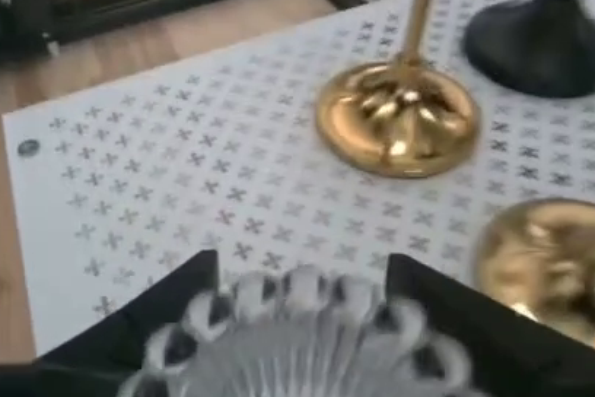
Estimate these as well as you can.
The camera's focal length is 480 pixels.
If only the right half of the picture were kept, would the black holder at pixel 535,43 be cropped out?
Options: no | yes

no

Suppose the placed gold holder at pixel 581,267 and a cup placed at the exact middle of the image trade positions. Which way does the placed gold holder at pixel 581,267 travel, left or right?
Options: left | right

left

